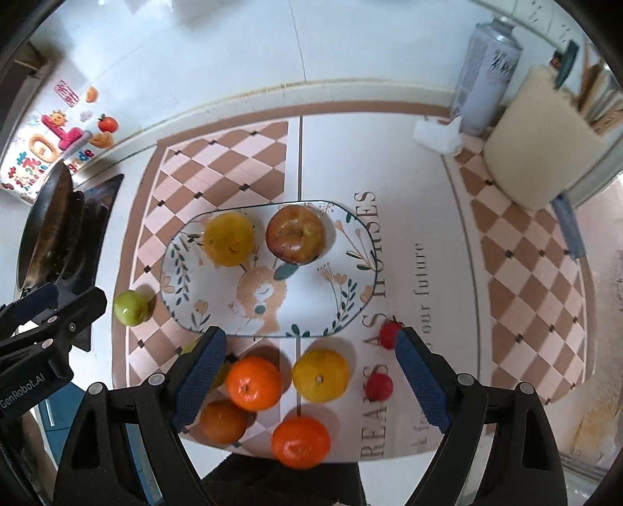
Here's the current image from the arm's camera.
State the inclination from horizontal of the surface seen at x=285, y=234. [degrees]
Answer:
11°
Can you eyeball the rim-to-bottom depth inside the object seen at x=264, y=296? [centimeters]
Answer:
2 centimeters
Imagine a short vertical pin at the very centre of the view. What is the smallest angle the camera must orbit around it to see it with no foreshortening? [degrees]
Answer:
70°
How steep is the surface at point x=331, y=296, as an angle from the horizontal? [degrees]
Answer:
9°
